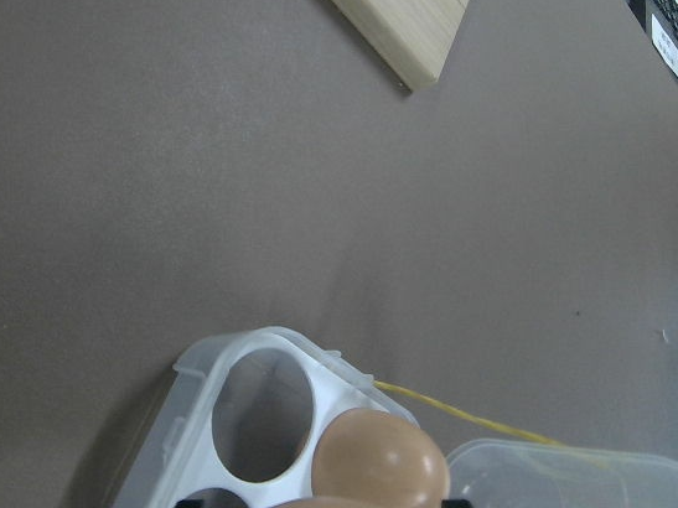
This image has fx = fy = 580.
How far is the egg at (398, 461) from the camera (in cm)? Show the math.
Physical span ≈ 4.7 cm
Edge pixels: (316, 447), (447, 470)
Span in the image = √((447 − 316)² + (470 − 447)²) = 133 px
Distance from the camera = focal length × physical span / span in the image = 580 × 4.7 / 133 = 20.5 cm
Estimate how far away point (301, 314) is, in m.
0.247
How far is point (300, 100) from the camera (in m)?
0.269
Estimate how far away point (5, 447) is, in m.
0.171
